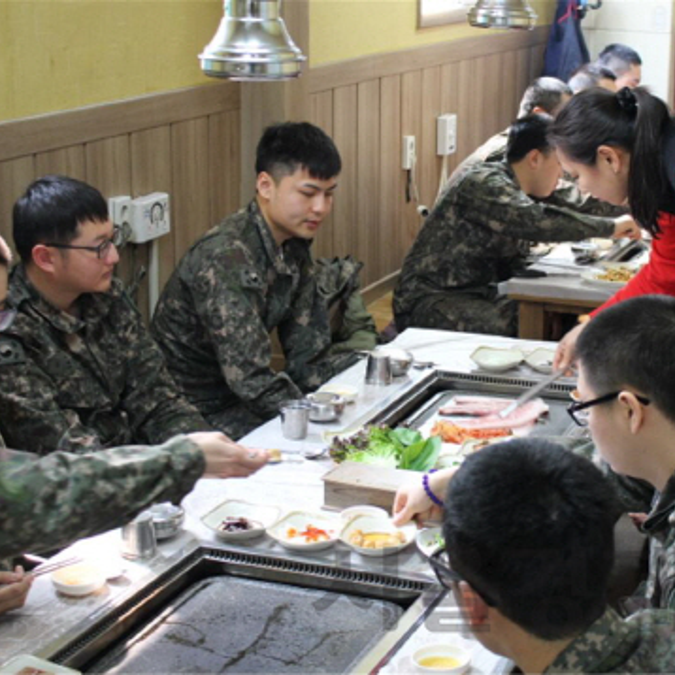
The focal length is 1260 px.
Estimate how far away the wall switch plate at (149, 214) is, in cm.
397.5
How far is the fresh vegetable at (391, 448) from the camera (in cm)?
264.3
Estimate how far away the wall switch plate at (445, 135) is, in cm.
641.8
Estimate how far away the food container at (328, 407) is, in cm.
290.3
